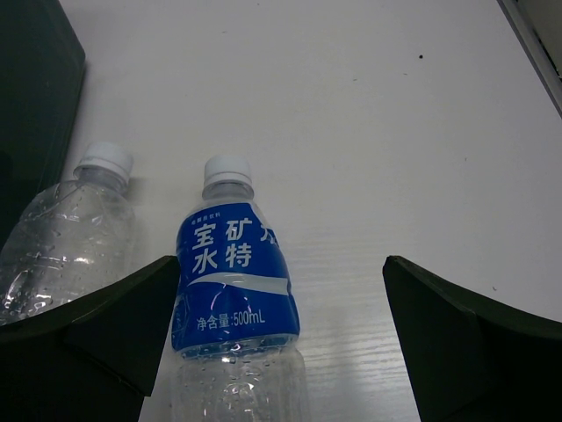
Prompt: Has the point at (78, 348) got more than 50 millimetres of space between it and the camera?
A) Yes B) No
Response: A) Yes

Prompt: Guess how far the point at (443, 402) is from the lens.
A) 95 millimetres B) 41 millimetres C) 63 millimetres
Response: A) 95 millimetres

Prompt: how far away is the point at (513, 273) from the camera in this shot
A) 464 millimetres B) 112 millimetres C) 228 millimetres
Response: C) 228 millimetres

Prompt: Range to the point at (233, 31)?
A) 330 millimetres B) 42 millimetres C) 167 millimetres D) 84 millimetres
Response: A) 330 millimetres

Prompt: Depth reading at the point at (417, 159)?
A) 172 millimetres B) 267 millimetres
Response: B) 267 millimetres

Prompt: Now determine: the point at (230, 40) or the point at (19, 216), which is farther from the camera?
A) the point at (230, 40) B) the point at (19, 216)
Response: A) the point at (230, 40)

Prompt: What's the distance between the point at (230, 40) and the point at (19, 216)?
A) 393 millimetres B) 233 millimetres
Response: B) 233 millimetres

